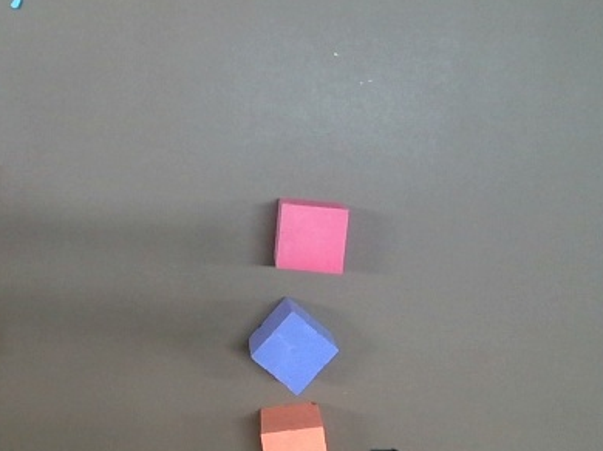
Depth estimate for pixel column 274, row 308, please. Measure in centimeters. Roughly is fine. I'd say 60 cm.
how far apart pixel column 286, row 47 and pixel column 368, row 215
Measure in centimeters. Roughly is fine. It comes to 18 cm.
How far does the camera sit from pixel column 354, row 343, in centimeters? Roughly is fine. About 61 cm.
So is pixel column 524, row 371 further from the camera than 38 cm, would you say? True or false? True.
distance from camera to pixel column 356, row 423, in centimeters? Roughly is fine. Estimated at 62 cm.
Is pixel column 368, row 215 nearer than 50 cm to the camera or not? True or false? False.
